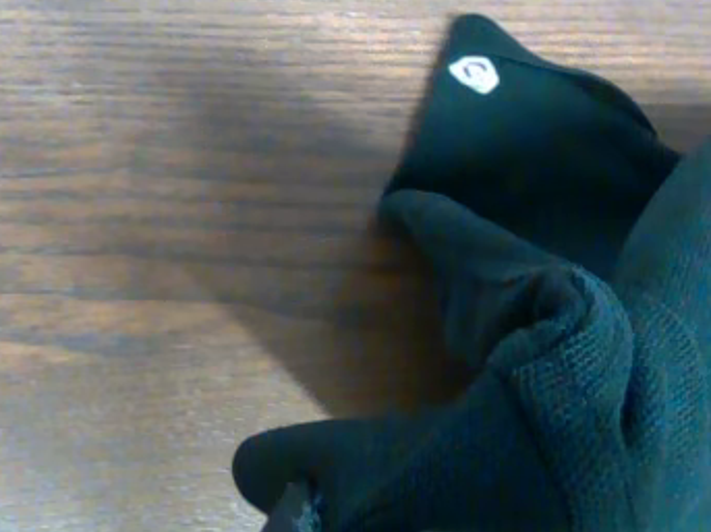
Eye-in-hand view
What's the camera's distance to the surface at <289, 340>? 9.6in.
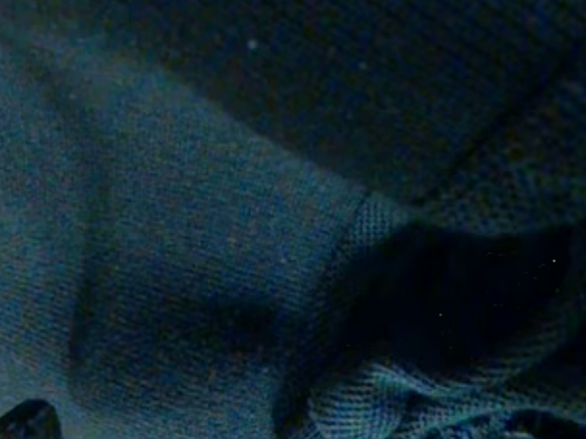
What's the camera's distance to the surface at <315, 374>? 3.9in.
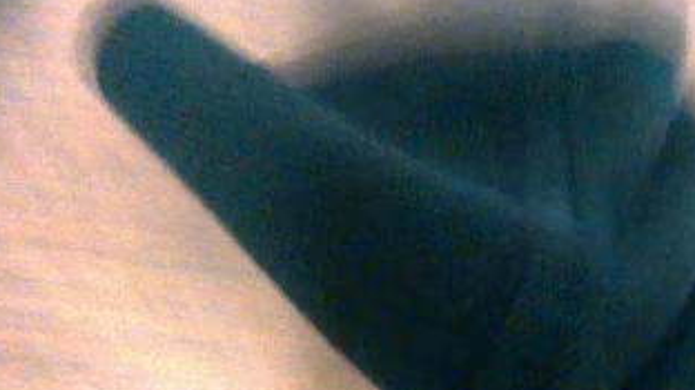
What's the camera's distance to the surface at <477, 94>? 8.6in.
